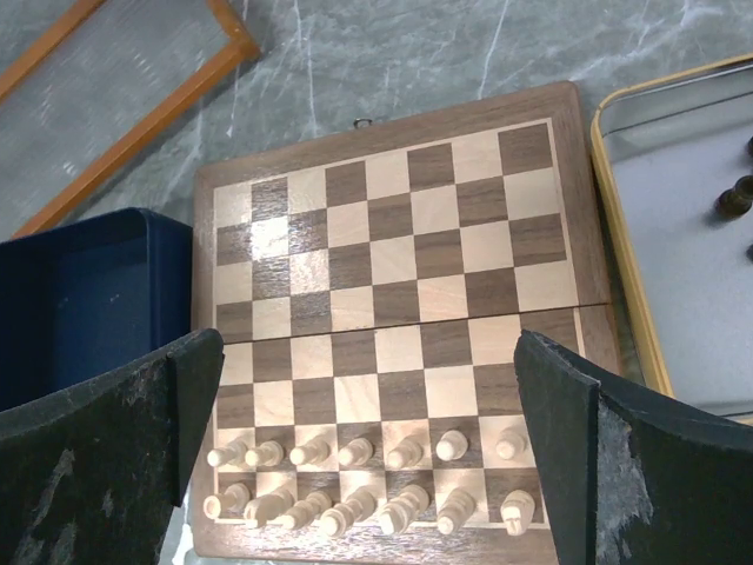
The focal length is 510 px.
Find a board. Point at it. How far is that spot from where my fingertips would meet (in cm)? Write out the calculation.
Where the fingertips would meet: pixel (367, 344), depth ≈ 14.9 cm
Board: pixel (397, 244), depth ≈ 33.9 cm
Ahead = object depth - fingertip depth = 33.9 - 14.9 = 19.0 cm
Right of the fingertips ≈ 1.2 cm
Down from the fingertips ≈ -4.2 cm
Distance = √(ahead² + right² + down²) = √(19.0² + 1.2² + (-4.2)²) = 19.5 cm
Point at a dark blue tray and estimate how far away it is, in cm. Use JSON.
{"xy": [81, 305], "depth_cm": 45.2}
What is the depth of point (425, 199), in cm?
33.9
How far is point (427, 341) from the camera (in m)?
0.32
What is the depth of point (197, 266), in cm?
38.9
